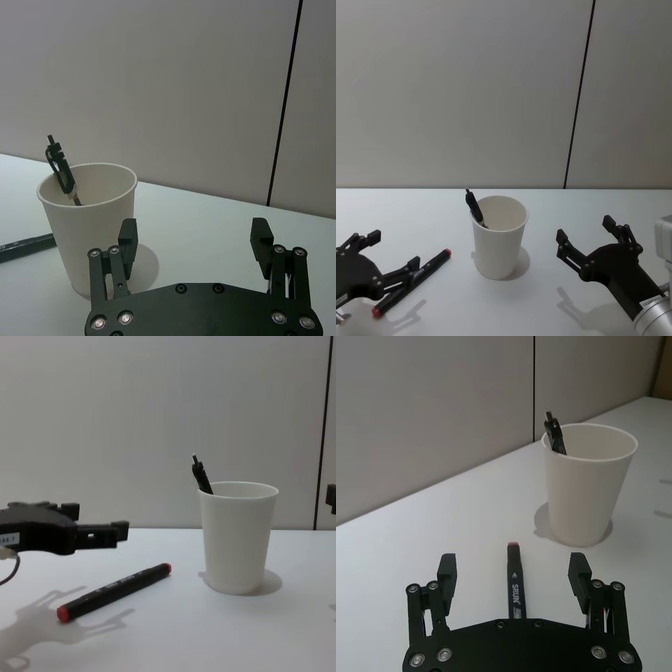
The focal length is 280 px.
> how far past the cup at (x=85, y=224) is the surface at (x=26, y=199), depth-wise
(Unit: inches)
9
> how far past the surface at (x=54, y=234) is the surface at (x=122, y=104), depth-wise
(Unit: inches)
9
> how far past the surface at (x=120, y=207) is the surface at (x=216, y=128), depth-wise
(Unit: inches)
8
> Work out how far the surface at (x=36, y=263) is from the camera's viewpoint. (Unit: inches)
13
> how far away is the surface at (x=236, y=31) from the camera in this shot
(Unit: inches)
14
